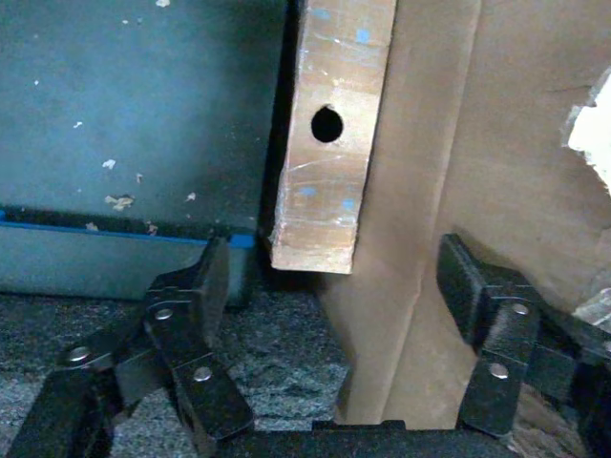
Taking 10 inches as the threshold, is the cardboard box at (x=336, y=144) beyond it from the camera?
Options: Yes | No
No
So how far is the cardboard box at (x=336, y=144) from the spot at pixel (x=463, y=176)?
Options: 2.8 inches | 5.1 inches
2.8 inches
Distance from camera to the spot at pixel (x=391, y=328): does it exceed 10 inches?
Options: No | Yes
No
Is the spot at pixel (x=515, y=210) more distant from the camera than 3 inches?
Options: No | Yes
Yes
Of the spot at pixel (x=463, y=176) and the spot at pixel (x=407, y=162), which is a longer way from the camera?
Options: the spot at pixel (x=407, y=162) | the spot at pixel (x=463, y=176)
the spot at pixel (x=407, y=162)
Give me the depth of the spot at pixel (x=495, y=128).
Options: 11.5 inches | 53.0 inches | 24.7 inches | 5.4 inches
5.4 inches
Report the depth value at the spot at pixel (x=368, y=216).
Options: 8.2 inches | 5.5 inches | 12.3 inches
8.2 inches
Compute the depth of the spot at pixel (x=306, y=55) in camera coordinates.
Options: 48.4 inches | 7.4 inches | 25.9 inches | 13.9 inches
7.4 inches
